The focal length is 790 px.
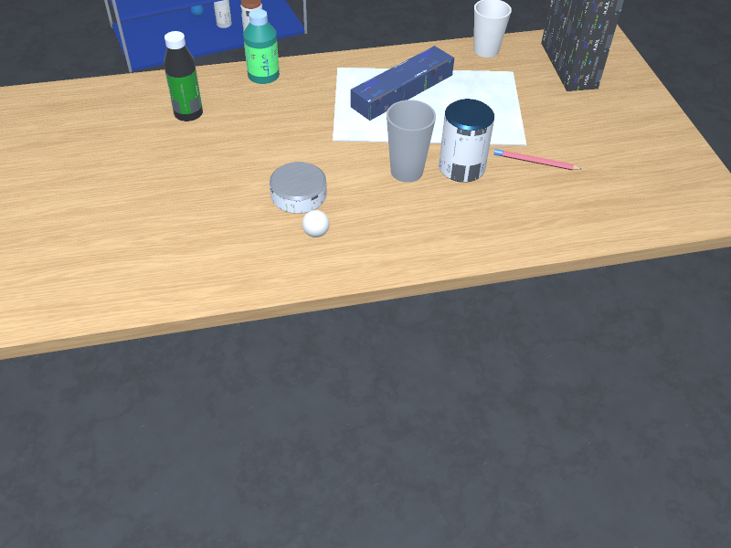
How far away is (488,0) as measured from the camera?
4.706 ft

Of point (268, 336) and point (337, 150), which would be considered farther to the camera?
point (268, 336)

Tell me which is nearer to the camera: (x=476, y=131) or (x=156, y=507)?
(x=476, y=131)

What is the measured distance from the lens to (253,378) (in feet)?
5.795

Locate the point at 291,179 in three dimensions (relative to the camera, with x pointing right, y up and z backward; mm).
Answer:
(-110, 141, -1185)

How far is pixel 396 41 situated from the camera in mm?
2651

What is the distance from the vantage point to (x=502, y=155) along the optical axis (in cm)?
127.7

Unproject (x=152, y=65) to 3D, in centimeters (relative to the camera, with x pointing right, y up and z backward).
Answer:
(-67.9, 66.5, -252.7)

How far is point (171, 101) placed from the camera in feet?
4.312

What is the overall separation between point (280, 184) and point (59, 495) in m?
0.848

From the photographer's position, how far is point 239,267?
3.660 ft

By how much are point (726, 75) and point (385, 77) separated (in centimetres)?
168.4

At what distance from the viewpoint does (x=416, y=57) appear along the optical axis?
1.389 meters

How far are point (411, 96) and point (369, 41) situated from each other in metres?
1.362

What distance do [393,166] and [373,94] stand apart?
0.538 ft

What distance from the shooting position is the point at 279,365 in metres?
1.790

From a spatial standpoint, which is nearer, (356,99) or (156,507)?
(356,99)
